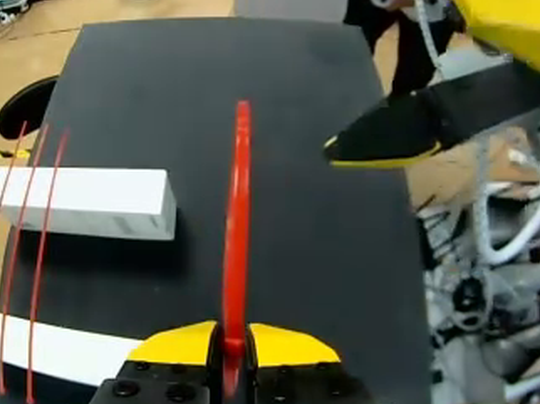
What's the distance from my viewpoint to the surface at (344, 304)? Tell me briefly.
In this image, the depth of the surface at (344, 304) is roughly 51 centimetres.
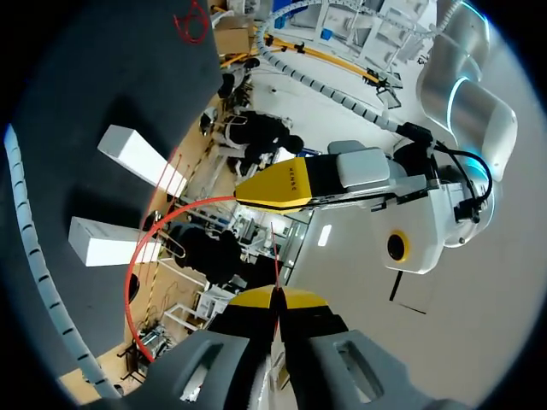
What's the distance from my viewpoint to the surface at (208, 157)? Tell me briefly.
In this image, the depth of the surface at (208, 157) is roughly 230 centimetres.
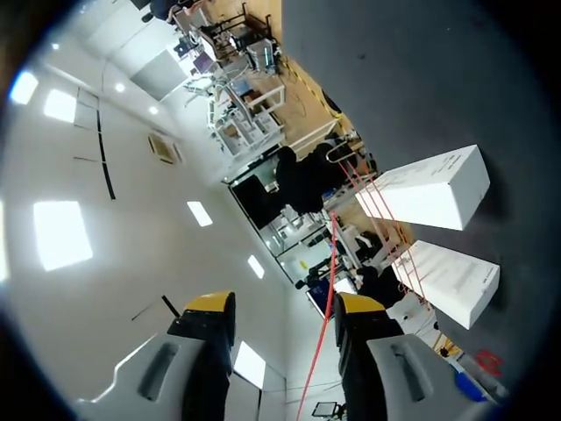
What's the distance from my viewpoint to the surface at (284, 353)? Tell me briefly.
In this image, the depth of the surface at (284, 353) is roughly 295 centimetres.
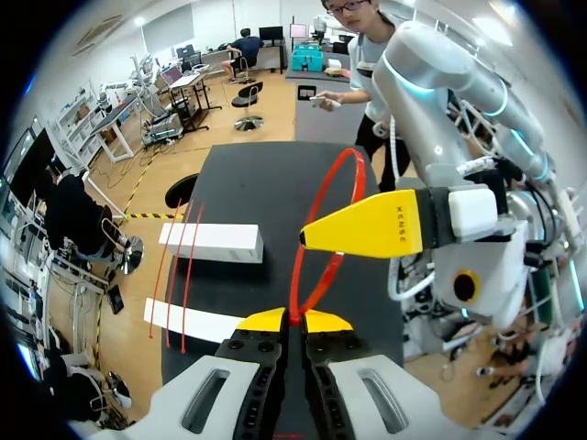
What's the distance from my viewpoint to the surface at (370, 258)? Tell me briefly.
In this image, the depth of the surface at (370, 258) is roughly 56 centimetres.
